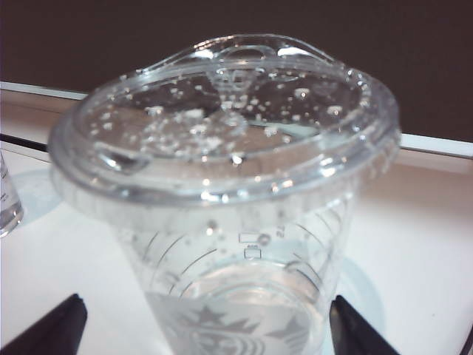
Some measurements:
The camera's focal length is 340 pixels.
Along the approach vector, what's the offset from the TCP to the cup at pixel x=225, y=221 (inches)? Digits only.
6.0
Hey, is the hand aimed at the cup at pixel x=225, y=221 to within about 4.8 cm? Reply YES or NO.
NO
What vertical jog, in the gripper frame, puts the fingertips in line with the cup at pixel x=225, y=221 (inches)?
3.7 down
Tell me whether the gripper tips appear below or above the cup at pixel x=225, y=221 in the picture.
below
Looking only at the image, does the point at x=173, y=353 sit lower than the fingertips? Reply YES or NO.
YES
